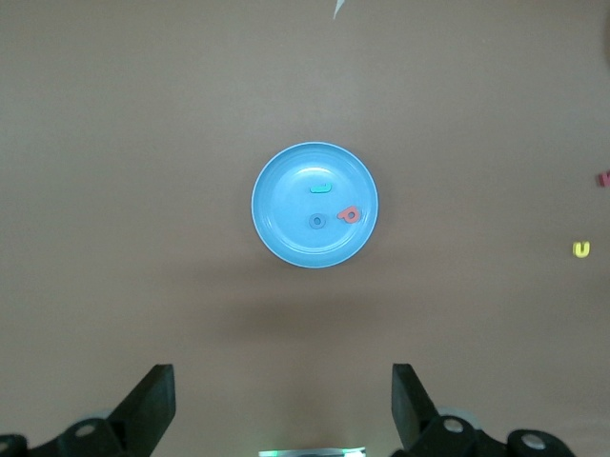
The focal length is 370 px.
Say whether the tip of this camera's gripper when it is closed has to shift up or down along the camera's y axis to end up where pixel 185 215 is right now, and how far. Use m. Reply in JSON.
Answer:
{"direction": "up", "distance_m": 0.090}

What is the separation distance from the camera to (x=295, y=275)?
61.9 cm

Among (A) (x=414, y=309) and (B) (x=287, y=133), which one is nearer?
(B) (x=287, y=133)

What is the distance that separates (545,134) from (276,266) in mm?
483

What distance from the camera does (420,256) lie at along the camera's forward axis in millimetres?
618

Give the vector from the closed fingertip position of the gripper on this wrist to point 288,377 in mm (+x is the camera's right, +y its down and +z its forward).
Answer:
(-24, 193, 485)

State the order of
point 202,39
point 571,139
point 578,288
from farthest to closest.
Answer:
point 578,288
point 571,139
point 202,39

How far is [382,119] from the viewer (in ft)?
1.901

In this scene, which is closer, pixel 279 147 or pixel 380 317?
pixel 279 147

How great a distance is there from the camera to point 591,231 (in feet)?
2.024

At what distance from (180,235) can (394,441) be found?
533 mm

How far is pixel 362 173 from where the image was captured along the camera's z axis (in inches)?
22.62

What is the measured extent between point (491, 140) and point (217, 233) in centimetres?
46.6

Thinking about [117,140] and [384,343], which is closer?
[117,140]

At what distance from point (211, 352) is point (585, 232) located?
0.670m

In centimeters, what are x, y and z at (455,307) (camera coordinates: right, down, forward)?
(25.3, 12.8, 63.4)

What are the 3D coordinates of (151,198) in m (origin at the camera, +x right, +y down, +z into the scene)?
(-0.252, -0.055, 0.592)

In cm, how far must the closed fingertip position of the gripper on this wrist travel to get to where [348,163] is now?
45.3

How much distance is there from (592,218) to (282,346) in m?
0.566

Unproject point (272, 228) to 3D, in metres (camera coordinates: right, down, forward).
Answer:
(-0.057, -0.007, 0.593)

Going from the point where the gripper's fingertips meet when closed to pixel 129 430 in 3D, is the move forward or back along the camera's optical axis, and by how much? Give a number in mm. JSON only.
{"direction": "back", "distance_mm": 50}

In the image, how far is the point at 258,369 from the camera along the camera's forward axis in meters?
0.646

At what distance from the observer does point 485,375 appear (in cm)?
65.7

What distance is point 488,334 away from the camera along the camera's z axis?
64.4 centimetres

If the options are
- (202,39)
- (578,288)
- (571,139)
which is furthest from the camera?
(578,288)

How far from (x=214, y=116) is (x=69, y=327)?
0.436 m

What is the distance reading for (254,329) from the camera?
0.633 m
